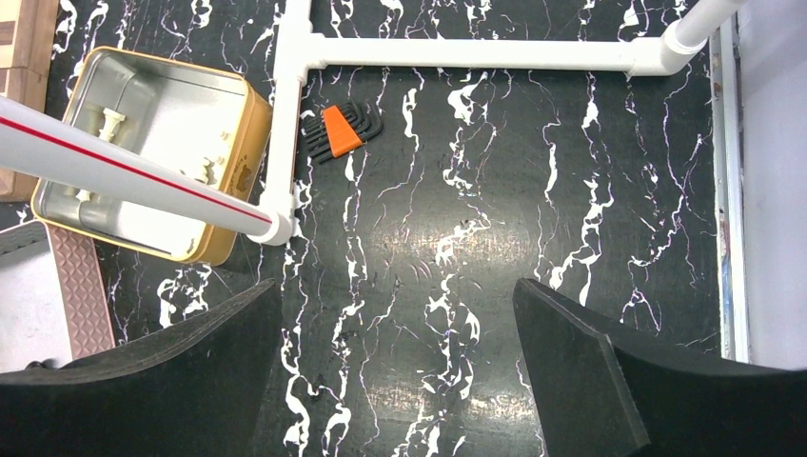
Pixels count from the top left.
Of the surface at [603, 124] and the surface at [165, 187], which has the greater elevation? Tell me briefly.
It's the surface at [165, 187].
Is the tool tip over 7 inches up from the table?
yes
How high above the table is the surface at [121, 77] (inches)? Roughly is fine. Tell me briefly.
It's 1 inch up.
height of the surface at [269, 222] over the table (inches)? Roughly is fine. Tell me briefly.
It's 2 inches up.
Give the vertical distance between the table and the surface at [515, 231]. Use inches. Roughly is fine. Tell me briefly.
It's 0 inches up.
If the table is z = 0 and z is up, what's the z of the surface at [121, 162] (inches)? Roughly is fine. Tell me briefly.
It's 9 inches up.
